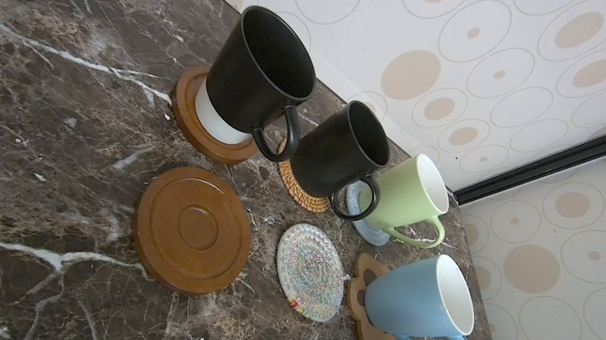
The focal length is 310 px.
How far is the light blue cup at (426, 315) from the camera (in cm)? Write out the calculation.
Physical size ≈ 11.3 cm
Opposite edges: (380, 329), (471, 302)
Apparent size = √((471 − 380)² + (329 − 302)²) = 95 px
Depth = focal length × physical size / apparent size = 310 × 11.3 / 95 = 36.9 cm
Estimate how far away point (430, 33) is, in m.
0.513
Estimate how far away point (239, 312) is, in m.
0.289
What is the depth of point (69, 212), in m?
0.226
